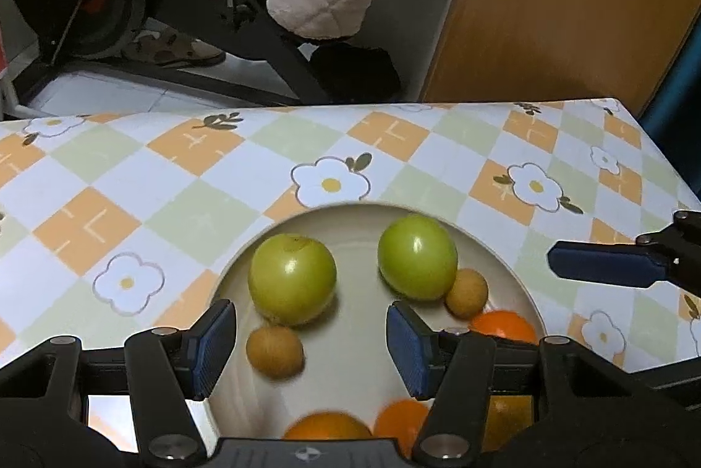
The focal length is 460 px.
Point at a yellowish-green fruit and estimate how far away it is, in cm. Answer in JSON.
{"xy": [292, 278], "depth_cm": 22.8}
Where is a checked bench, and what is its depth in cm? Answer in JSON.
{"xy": [71, 216], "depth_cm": 28.6}
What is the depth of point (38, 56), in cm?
114.5
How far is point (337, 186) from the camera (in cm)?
33.6
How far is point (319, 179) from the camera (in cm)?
33.9
